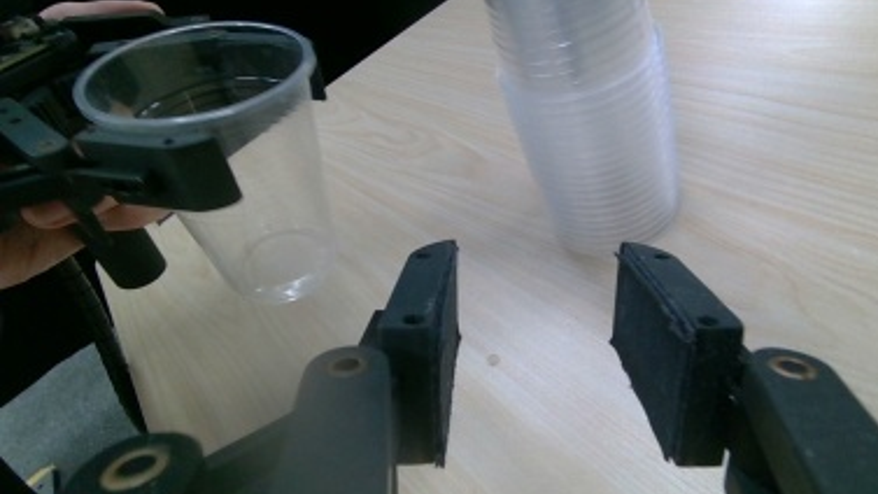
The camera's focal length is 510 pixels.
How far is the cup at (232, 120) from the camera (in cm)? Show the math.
True size: about 9.4 cm
Opposite edges: (157, 33), (331, 236)
Size in pixels = sqrt((331 - 157)^2 + (236 - 33)^2) = 267 px
Depth = focal length * true size / size in pixels = 510 * 9.4 / 267 = 18.0 cm
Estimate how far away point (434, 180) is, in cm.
35.2
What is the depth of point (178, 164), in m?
0.137
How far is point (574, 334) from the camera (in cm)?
23.0
